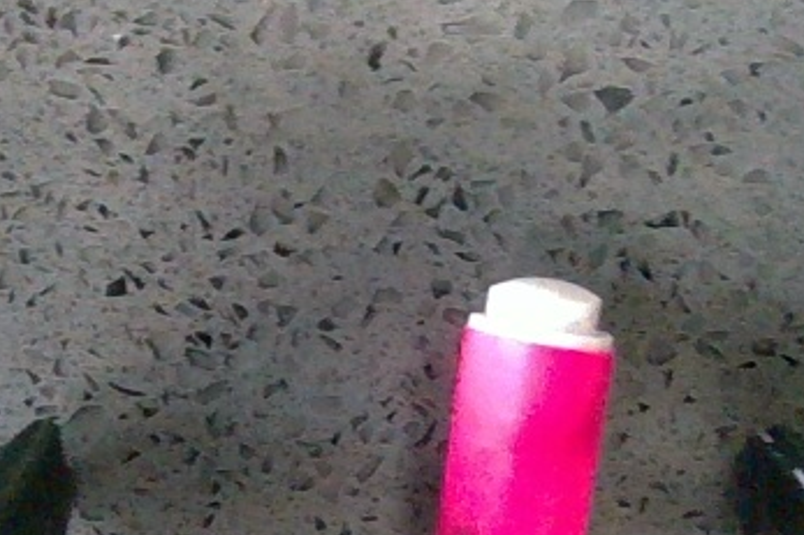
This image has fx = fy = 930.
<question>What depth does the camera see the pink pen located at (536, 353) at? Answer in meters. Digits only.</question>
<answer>0.089</answer>
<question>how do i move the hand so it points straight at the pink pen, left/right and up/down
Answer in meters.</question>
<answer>right: 0.014, then up: 0.017</answer>
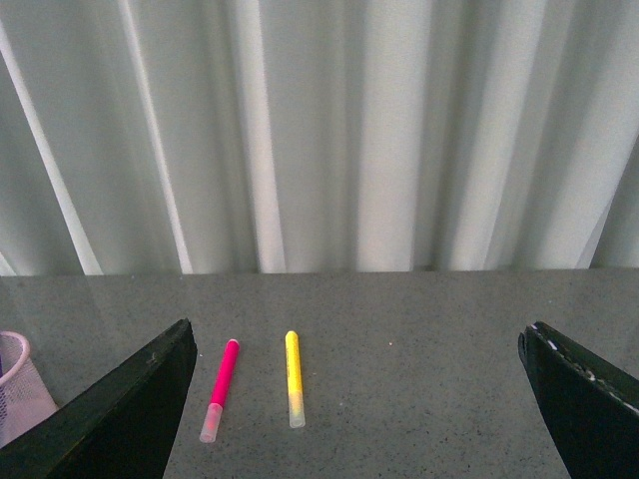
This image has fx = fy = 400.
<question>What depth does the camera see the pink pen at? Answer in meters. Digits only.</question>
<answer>0.426</answer>
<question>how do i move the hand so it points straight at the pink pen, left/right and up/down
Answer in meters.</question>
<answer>left: 0.118, then down: 0.286</answer>
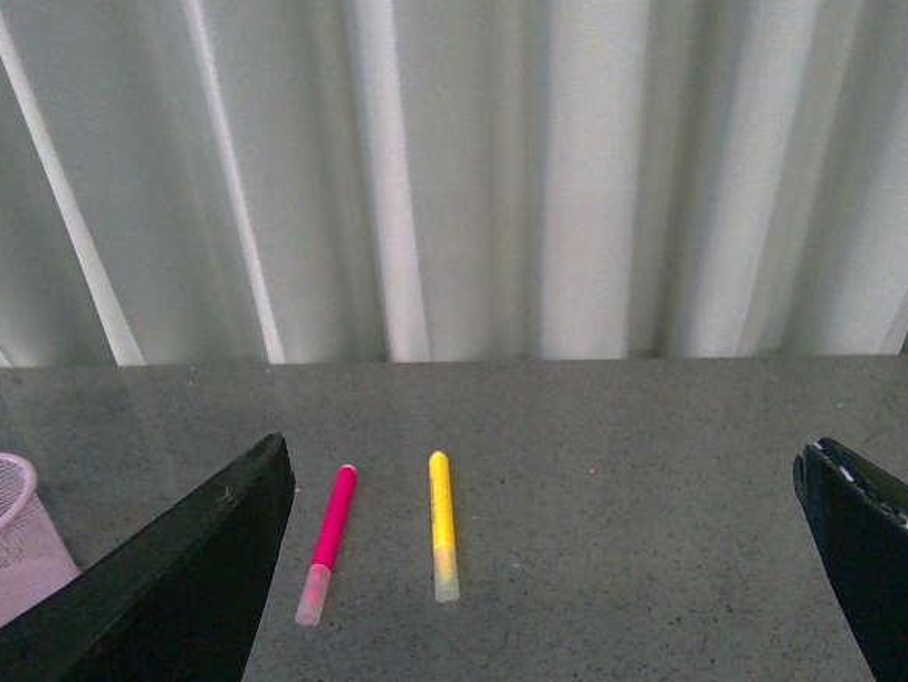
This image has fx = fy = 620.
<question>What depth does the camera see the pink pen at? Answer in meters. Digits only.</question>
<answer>0.452</answer>
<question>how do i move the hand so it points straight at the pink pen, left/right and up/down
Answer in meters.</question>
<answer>left: 0.119, then down: 0.285</answer>
